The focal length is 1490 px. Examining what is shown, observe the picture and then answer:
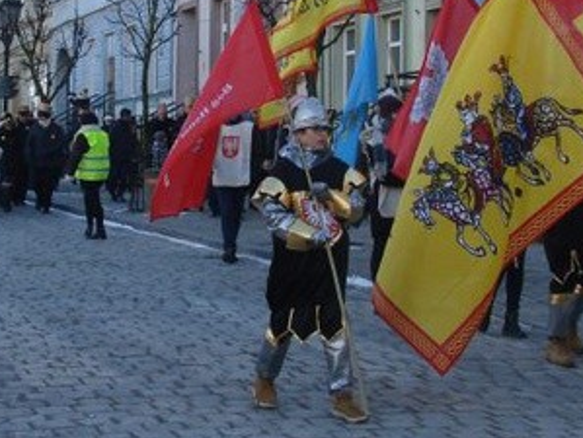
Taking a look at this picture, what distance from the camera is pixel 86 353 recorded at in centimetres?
991

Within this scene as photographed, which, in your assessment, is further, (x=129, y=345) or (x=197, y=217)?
(x=197, y=217)

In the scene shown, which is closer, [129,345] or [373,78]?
[129,345]

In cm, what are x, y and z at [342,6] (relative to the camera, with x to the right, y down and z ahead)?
(44, -185, 1288)

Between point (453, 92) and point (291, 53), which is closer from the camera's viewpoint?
point (453, 92)

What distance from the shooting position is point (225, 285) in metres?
14.2

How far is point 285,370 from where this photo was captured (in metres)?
9.45

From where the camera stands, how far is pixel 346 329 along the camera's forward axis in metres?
7.78

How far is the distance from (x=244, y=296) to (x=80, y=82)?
4239 centimetres

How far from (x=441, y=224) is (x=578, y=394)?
145cm

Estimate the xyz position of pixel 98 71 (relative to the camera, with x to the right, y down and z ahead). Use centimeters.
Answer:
(-683, -524, 5221)

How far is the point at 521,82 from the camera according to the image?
8.46 meters

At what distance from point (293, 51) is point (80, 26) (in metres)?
36.7

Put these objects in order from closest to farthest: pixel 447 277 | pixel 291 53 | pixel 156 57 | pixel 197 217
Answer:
pixel 447 277 → pixel 291 53 → pixel 197 217 → pixel 156 57

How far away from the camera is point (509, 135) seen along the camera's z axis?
8.39 meters

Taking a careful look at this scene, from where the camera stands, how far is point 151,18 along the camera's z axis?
37.2 m

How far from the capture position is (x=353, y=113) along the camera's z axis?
553 inches

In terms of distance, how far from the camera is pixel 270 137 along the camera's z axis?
2226cm

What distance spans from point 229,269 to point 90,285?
6.97 feet

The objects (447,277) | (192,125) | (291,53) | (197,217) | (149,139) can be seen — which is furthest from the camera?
(149,139)

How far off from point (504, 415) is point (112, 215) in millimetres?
17210

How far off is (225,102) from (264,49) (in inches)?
18.3

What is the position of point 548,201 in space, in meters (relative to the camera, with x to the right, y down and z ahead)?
(1.44, -0.10, 8.42)
